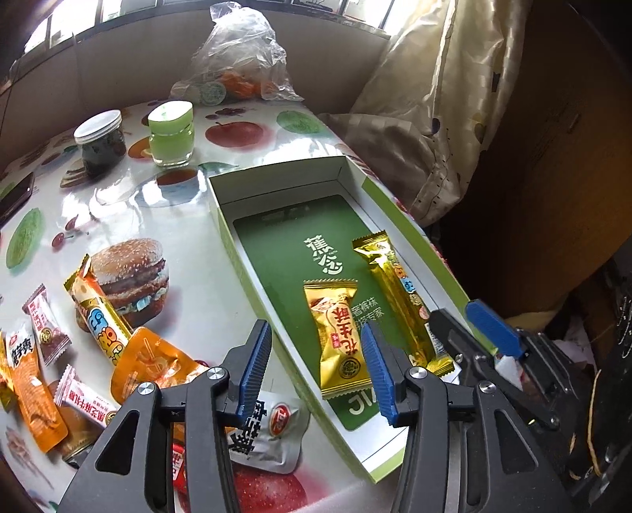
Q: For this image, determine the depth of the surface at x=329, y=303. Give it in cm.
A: Around 16.3 centimeters.
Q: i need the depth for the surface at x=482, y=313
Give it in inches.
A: Around 5.7 inches.
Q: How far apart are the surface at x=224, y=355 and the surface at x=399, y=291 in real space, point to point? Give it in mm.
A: Around 139 millimeters.
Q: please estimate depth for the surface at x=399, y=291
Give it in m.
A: Around 0.185 meters.
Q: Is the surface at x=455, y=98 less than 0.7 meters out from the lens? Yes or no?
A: Yes.
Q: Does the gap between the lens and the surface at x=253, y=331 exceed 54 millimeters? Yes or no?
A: Yes.
